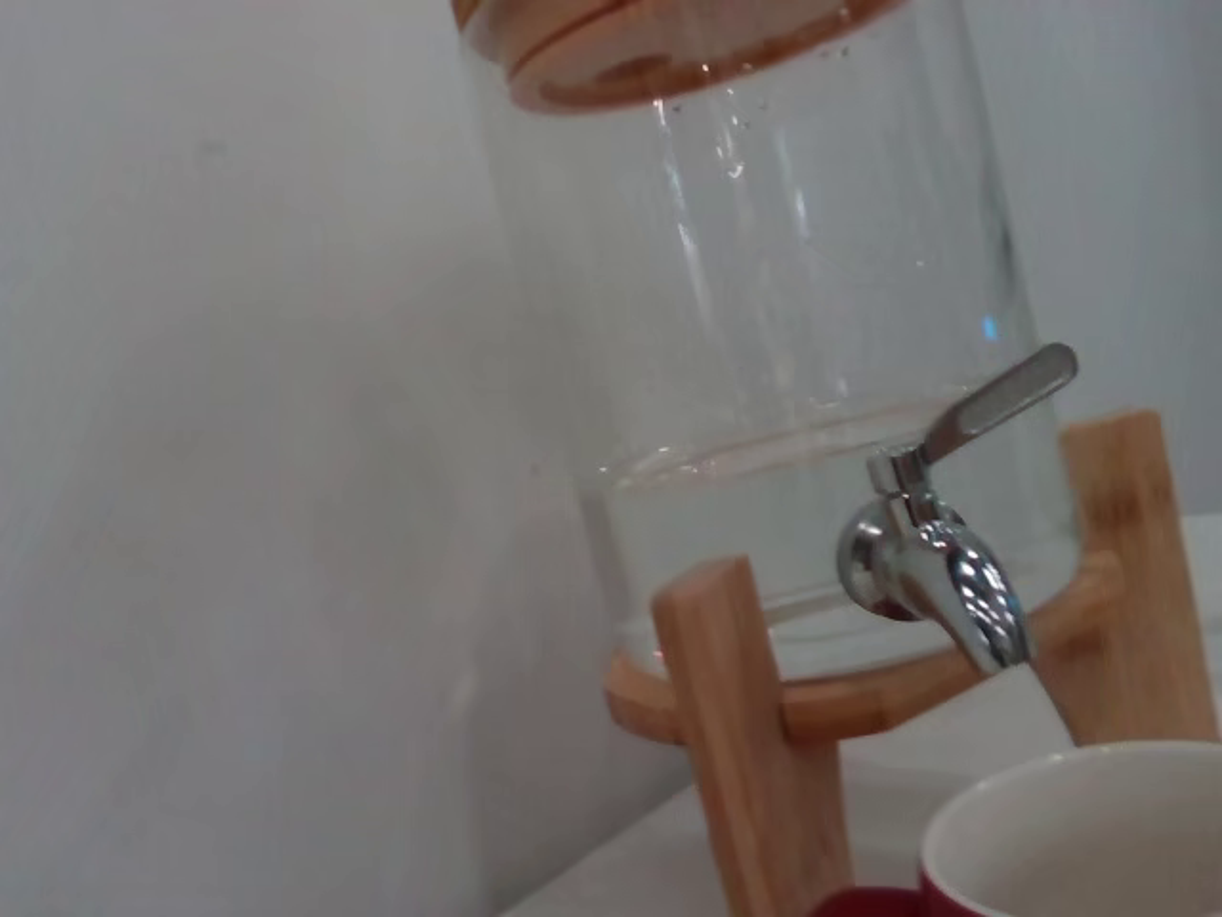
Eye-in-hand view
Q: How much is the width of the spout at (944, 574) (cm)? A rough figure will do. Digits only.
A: 2
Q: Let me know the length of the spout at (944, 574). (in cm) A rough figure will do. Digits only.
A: 4
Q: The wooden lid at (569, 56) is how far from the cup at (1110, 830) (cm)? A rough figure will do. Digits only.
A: 24
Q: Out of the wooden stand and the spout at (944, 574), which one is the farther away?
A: wooden stand
